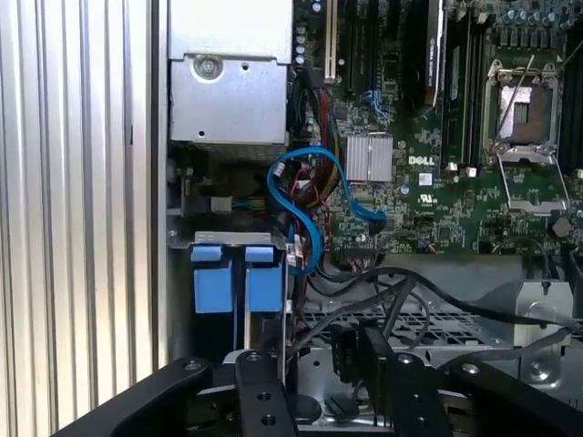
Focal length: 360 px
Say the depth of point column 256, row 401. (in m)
Roughly 0.092 metres.
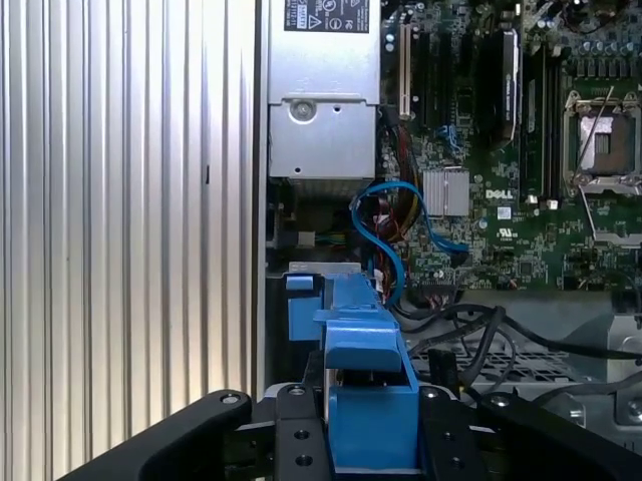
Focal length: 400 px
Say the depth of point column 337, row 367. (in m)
Roughly 0.108 metres.
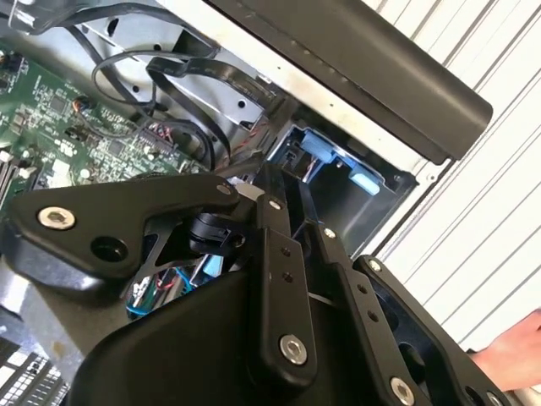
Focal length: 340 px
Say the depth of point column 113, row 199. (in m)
Roughly 0.082 metres.
